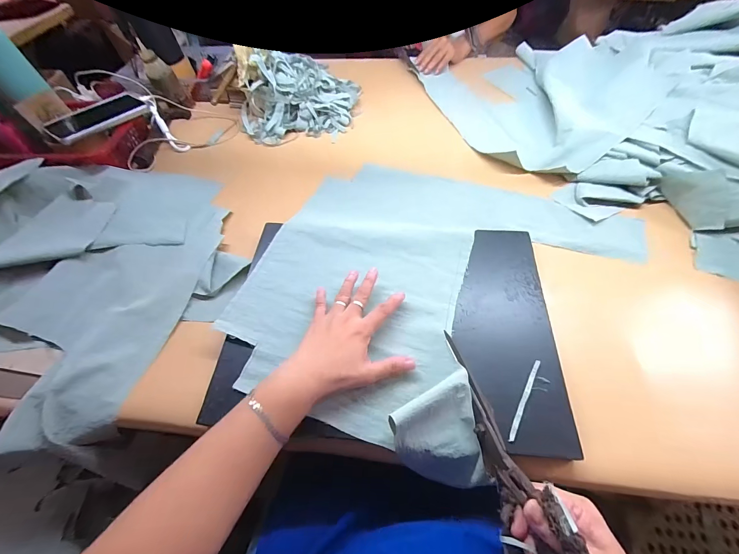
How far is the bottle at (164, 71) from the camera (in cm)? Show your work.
Endpoints: (137, 39), (184, 106)
Actual size ≈ 17.5 cm
Size in the image = √((184 − 137)² + (106 − 39)²) = 82 px
Focal length ≈ 310 px
Depth = focal length × actual size / size in the image = 310 × 17.5 / 82 = 66.2 cm
